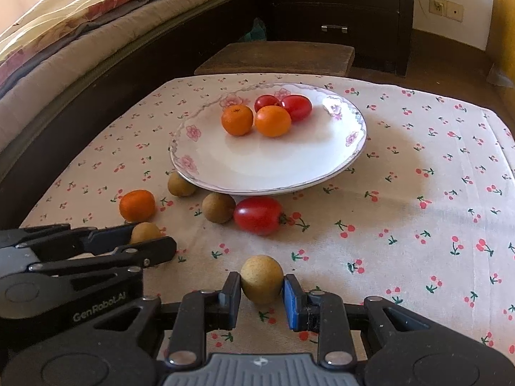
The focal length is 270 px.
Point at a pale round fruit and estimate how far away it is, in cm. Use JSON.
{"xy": [262, 273], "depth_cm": 13.5}
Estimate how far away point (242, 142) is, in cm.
26.8
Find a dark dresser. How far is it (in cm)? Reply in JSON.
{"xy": [363, 10], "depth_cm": 63.3}
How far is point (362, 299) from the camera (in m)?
0.16
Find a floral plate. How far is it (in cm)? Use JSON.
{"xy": [252, 164], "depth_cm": 24.6}
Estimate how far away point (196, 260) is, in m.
0.20
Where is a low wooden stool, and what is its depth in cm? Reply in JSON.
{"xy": [250, 56], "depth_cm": 43.2}
